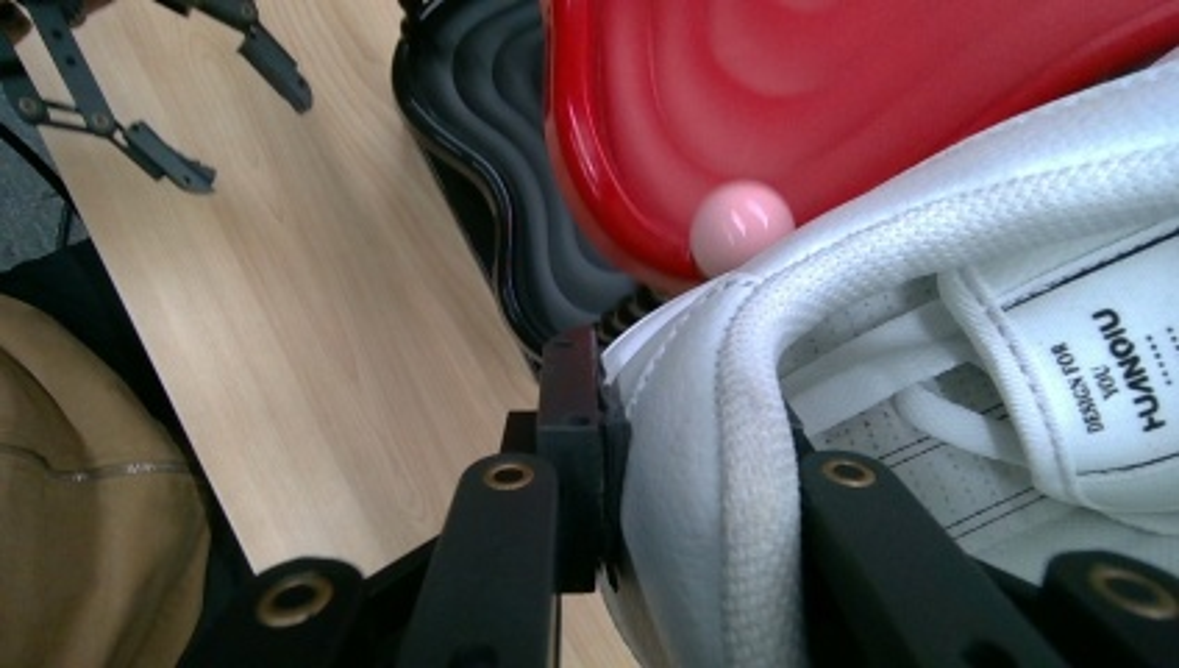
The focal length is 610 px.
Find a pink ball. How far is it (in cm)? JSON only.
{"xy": [743, 226], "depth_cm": 16.9}
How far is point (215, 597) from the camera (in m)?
0.48
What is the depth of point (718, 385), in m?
0.08
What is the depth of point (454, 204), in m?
0.51
